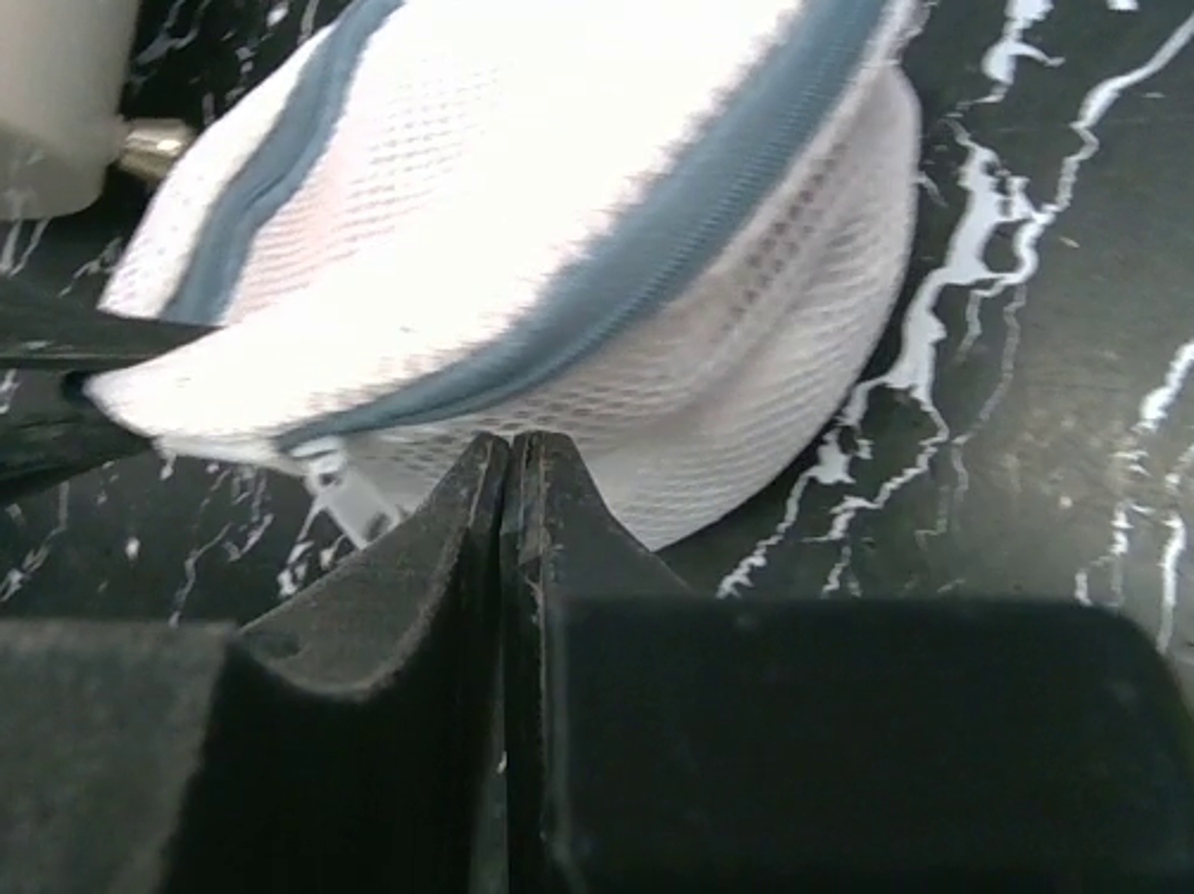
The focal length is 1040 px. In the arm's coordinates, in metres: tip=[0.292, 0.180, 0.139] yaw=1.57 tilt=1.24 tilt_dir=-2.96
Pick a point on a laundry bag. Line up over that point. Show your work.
Laundry bag: at (541, 217)
Going straight down, the gripper lands at: (510, 452)
Offset right in the picture ≈ 0.018 m
Offset up in the picture ≈ 0.023 m
Picture right, in the arm's axes = (cos(yaw), sin(yaw)) = (cos(1.57), sin(1.57)) = (0.001, 1.000)
Picture up, in the arm's axes = (-sin(yaw), cos(yaw)) = (-1.000, 0.001)
Move = offset right × picture right + offset up × picture up = 0.018 × (0.001, 1.000) + 0.023 × (-1.000, 0.001) = (-0.023, 0.018) m
New position = tip + move = (0.292, 0.180) + (-0.023, 0.018) = (0.269, 0.198) m
Distance to move = √((-0.023)² + 0.018²) = 0.029 m
Already lined up (within 0.02 m)? 0.029 ≥ 0.02, so no
